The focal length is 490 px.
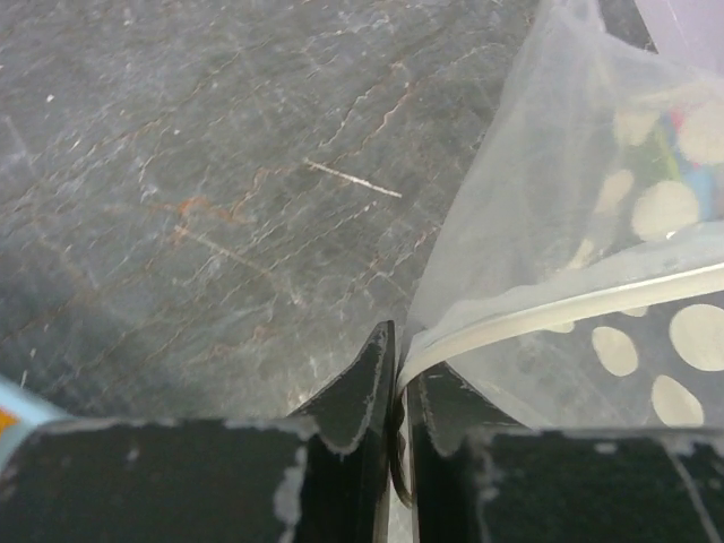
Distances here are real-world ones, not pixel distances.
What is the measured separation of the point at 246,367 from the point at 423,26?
28.0 centimetres

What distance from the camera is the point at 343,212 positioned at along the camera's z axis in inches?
12.58

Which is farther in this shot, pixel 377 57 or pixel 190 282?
pixel 377 57

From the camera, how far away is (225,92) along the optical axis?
309mm

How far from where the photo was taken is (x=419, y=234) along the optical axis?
1.099 ft

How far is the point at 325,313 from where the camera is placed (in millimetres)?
303

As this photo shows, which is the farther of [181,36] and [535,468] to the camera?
[181,36]

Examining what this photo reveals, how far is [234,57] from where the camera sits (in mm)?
315

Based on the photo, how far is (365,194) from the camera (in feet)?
1.074

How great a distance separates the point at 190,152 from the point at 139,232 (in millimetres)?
56

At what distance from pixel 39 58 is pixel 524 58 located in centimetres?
34.0

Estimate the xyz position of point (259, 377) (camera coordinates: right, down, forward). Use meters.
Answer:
(-0.057, 0.060, 0.284)

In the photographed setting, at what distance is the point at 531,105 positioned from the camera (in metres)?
0.395

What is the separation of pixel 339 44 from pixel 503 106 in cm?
13.9

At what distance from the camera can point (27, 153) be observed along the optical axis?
26.8 centimetres

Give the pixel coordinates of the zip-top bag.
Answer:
[643,227]

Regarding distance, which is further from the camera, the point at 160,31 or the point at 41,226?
the point at 160,31

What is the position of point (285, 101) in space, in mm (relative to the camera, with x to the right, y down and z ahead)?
(-48, -110, 321)
